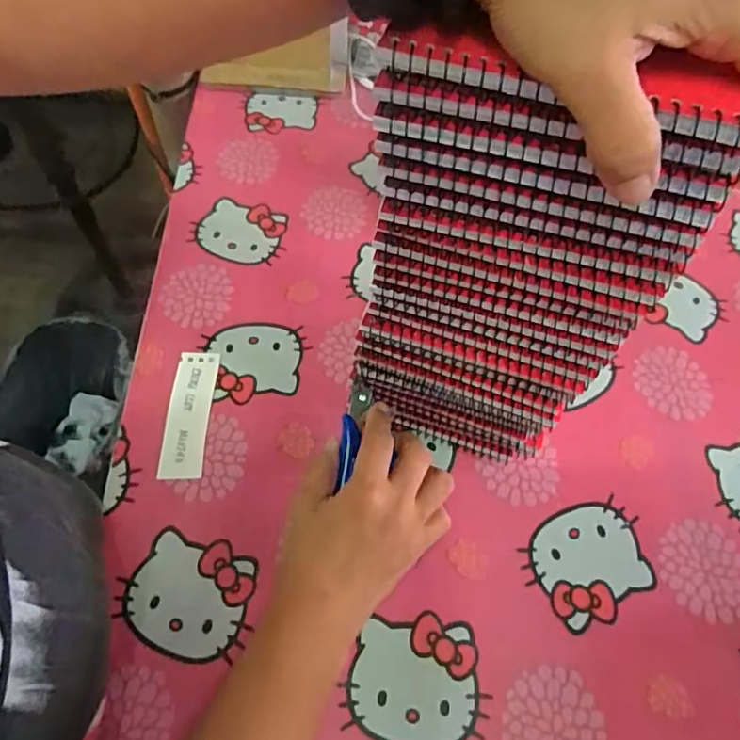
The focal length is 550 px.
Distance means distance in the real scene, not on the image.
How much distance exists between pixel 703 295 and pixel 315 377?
0.358 metres

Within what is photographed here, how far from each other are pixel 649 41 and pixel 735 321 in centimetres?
40.6

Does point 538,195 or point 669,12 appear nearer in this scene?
point 669,12

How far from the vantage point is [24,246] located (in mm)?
1528

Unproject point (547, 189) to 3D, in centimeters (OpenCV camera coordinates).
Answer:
(6.9, -7.0, 21.3)

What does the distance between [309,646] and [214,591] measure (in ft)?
0.359

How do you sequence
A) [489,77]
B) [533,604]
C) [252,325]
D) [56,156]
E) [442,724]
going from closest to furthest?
[489,77]
[442,724]
[533,604]
[252,325]
[56,156]

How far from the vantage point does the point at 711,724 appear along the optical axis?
33.7 cm

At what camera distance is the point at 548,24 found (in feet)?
0.535

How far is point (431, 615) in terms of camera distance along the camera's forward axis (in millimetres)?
363

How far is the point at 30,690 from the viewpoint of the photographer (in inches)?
9.99

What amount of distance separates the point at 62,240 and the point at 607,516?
5.314 ft

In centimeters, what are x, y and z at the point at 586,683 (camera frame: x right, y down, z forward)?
(13.6, 19.7, 34.6)

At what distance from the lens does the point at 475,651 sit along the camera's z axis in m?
0.353

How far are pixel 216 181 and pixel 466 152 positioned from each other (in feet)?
1.330

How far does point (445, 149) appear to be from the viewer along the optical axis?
21.2cm

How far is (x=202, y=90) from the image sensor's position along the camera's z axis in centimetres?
60.9

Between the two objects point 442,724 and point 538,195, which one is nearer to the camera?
point 538,195

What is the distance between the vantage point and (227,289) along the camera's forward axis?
1.601 feet

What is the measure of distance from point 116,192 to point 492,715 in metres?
1.532

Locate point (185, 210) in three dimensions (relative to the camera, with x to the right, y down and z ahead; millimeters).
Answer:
(-176, -152, 527)

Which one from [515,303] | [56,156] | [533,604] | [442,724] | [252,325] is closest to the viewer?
[515,303]

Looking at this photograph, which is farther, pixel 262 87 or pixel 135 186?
pixel 135 186
